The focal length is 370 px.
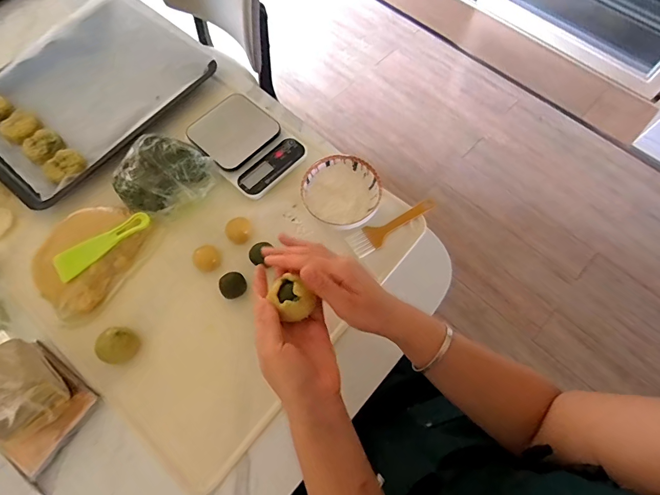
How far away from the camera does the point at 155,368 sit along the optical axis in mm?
503

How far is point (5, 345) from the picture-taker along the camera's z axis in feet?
1.42

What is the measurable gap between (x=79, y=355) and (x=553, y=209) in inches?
59.59

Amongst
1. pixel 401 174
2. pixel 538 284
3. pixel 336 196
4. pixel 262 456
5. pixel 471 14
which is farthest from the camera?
pixel 471 14

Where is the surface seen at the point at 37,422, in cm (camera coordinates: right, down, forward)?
(-35.0, 20.9, 44.9)

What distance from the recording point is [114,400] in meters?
0.48

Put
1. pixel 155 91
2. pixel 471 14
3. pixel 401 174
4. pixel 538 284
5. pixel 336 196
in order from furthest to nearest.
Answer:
1. pixel 471 14
2. pixel 401 174
3. pixel 538 284
4. pixel 155 91
5. pixel 336 196

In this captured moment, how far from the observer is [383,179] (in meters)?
1.51

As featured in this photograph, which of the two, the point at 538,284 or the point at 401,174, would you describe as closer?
the point at 538,284

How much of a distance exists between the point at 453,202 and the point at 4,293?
1.31 metres

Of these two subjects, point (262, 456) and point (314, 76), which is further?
point (314, 76)

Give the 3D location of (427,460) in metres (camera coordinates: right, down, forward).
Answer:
(0.115, 0.251, 0.442)

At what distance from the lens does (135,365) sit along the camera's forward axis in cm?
50.1

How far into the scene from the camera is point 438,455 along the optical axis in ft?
1.43

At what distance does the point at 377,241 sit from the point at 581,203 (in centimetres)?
123.6

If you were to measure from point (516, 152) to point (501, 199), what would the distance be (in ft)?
0.84

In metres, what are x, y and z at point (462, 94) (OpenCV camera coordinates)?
(0.581, -0.668, 1.637)

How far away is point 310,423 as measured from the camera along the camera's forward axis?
1.121ft

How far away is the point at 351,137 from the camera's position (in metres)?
1.57

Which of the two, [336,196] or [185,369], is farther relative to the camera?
[336,196]

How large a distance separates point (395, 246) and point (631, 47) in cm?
185.2

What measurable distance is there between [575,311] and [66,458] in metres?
1.41

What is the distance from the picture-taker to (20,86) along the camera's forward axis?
67.2 cm
